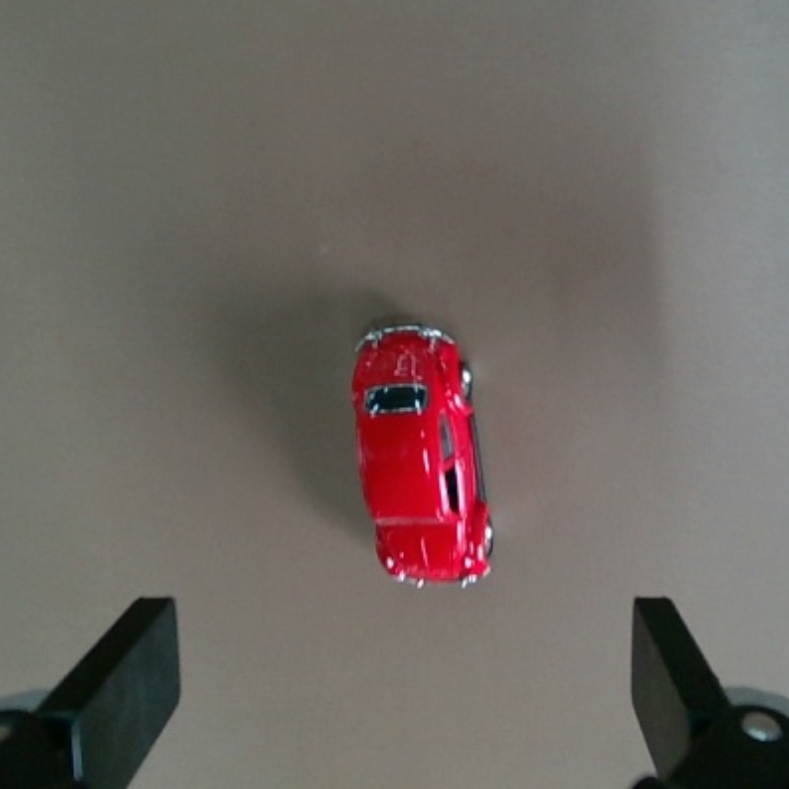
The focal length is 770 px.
(1) Let me know whether the beetle exceeds 2 centimetres in width. Yes or no?
Solution: yes
(2) What's the depth to the beetle (cm)? Digits only.
Solution: 27.9
(3) The length of the beetle is what (cm)? Digits only.
Solution: 10.1
